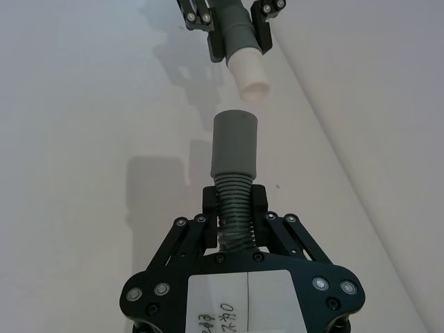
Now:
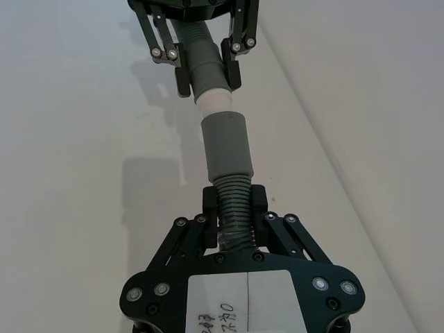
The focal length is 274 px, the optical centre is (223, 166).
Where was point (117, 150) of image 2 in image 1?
[130, 140]
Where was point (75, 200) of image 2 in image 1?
[92, 186]
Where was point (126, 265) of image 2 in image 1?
[140, 248]
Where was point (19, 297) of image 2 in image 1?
[42, 275]
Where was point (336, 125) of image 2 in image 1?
[342, 120]
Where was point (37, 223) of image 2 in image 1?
[57, 206]
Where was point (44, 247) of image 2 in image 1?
[63, 229]
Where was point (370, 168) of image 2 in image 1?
[375, 162]
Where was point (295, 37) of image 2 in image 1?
[301, 33]
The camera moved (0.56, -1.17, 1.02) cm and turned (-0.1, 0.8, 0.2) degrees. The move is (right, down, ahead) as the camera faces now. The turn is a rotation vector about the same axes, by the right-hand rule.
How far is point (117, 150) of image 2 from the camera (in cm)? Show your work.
In image 1: (130, 140)
Lens distortion: small
With the camera's turn undone = (130, 140) rotated by (0.1, -0.8, -0.2) degrees = (126, 140)
Parallax in y = 140 - 150 = -10 px
Pixels from centre = 140 - 166 = -26 px
Depth = (focal length · move down - pixels from centre · move ahead) / parallax = (274 · (-1.17) - (-26) · 1.02) / (-10) = (-320.58 - (-26.52)) / (-10) = -294.06 / (-10) = 29.4 cm
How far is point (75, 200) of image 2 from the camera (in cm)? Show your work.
In image 1: (92, 186)
Lens distortion: small
With the camera's turn undone = (92, 186) rotated by (0.1, -0.8, -0.2) degrees = (87, 186)
Parallax in y = 186 - 200 = -14 px
Pixels from centre = 186 - 166 = 20 px
Depth = (focal length · move down - pixels from centre · move ahead) / parallax = (274 · (-1.17) - 20 · 1.02) / (-14) = (-320.58 - 20.4) / (-14) = -340.98 / (-14) = 24.4 cm
